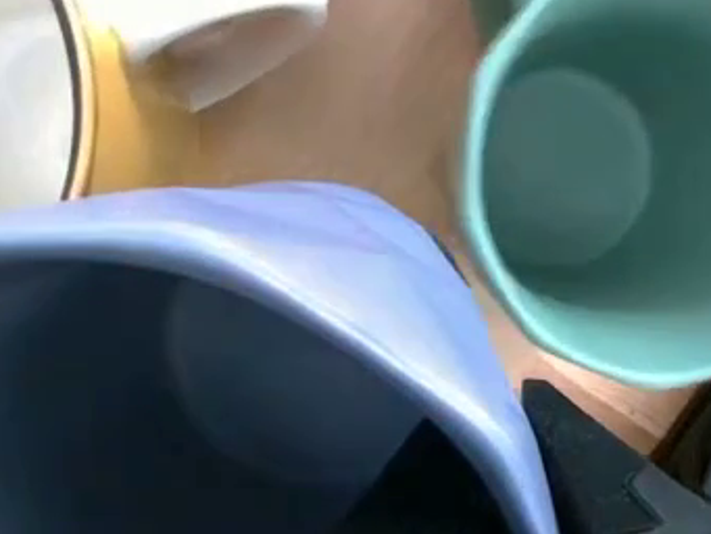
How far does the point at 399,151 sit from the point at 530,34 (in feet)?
0.30

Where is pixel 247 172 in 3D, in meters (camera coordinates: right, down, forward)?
(-0.034, -0.030, 0.223)

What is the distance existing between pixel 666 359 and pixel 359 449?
0.07 m

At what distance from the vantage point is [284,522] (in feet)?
0.44

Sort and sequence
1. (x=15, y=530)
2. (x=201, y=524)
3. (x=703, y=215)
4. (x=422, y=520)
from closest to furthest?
(x=422, y=520) < (x=15, y=530) < (x=201, y=524) < (x=703, y=215)

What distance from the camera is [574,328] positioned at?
15.0cm

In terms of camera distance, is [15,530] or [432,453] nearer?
[432,453]

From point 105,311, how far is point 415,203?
0.405 feet

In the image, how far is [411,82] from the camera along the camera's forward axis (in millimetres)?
219

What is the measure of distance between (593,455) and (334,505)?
0.08 meters

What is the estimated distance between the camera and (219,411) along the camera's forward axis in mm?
145

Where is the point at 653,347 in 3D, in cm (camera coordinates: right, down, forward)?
(6.7, 1.8, 14.4)

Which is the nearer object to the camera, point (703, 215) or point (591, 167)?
point (703, 215)

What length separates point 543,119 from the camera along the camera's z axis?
0.22 m

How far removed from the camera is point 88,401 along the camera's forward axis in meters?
0.12

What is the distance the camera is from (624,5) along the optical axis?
0.16 meters

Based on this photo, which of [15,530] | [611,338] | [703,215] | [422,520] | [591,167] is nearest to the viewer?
[422,520]

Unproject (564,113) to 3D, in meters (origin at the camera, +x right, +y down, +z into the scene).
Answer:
(0.068, -0.050, 0.216)

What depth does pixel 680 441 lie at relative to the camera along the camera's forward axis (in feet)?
0.90

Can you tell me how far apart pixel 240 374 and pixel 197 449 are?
0.02 m

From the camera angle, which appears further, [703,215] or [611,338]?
[703,215]

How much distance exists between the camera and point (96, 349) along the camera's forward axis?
4.87 inches
